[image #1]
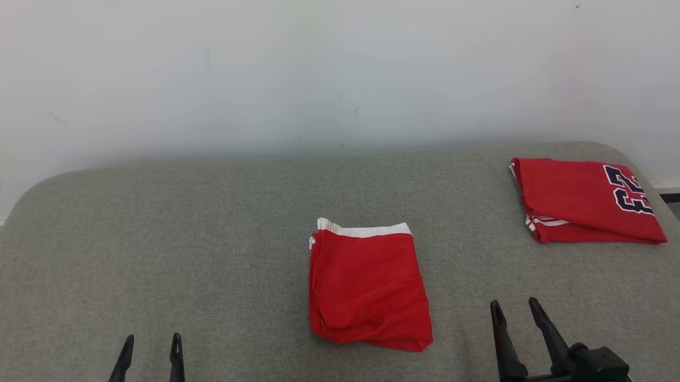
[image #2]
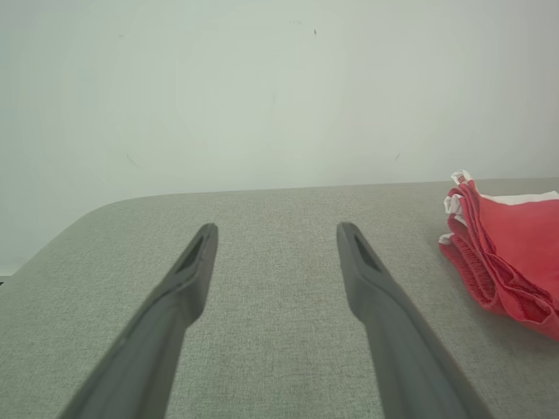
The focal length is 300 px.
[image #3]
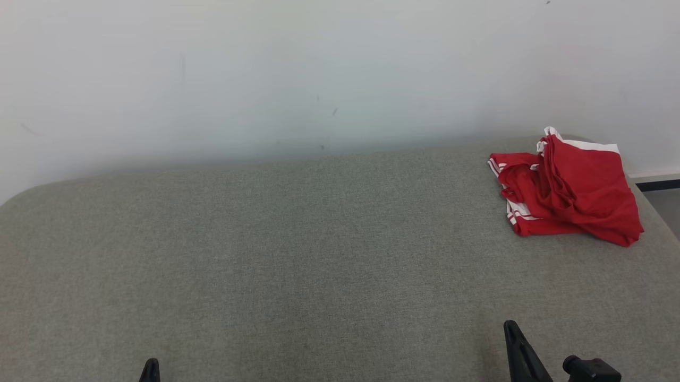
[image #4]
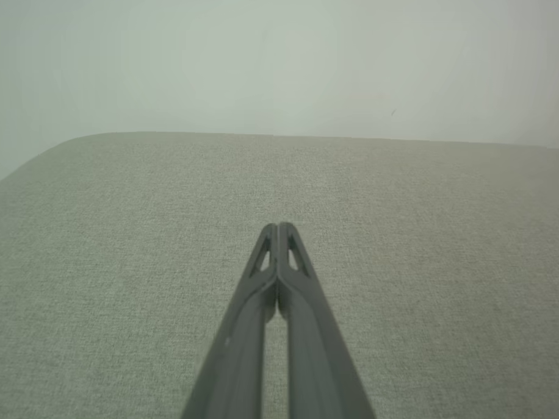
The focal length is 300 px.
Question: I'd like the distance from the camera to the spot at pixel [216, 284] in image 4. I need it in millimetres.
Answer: 222

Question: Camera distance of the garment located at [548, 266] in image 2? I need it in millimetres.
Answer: 236

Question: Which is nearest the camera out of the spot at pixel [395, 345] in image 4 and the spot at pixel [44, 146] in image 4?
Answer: spot at pixel [395, 345] in image 4

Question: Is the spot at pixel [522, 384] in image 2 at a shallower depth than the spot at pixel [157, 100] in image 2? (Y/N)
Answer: Y

